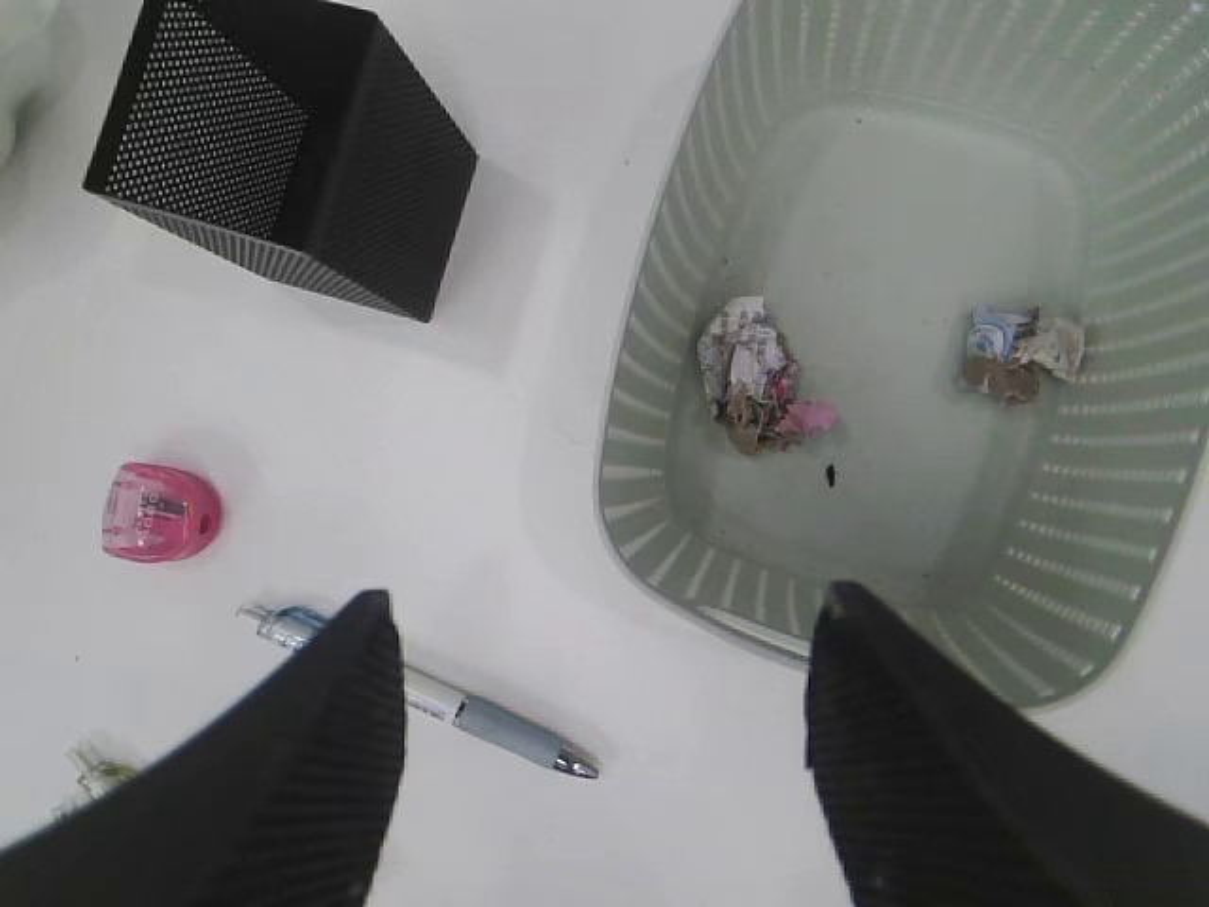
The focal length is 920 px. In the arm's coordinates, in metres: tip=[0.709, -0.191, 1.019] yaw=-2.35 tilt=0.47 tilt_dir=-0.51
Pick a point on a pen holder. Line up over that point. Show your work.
Pen holder: at (274, 133)
Spot straight below the gripper: (669, 500)
Gap right in the image ≈ -0.148 m
Gap up in the image ≈ 0.140 m
Image right, in the arm's axes = (cos(yaw), sin(yaw)) = (cos(-2.35), sin(-2.35)) = (-0.703, -0.711)
Image up, in the arm's axes = (-sin(yaw), cos(yaw)) = (0.711, -0.703)
Move = gap right * image right + gap up * image up = -0.148 * (-0.703, -0.711) + 0.140 * (0.711, -0.703) = (0.204, 0.007) m
New position = tip + move = (0.709, -0.191) + (0.204, 0.007) = (0.913, -0.184) m
Length of the move = sqrt(0.204^2 + 0.007^2) = 0.204 m
Lined up already (within 0.02 m)? 0.204 >= 0.02, so no
